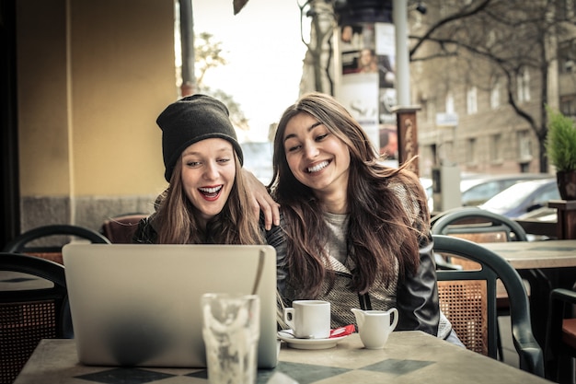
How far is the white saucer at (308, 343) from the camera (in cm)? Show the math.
Endpoints: (277, 331), (343, 339)
True size ≈ 16.2 cm
Apparent size = sqrt((343 - 277)^2 + (339 - 331)^2) = 66 px
Focal length ≈ 740 px
Depth = focal length * true size / apparent size = 740 * 16.2 / 66 = 181.6 cm
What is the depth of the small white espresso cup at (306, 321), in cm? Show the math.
Endpoints: (283, 318), (330, 318)
True size ≈ 11.9 cm
Apparent size = 330 - 283 = 47 px
Depth = focal length * true size / apparent size = 740 * 11.9 / 47 = 187.4 cm
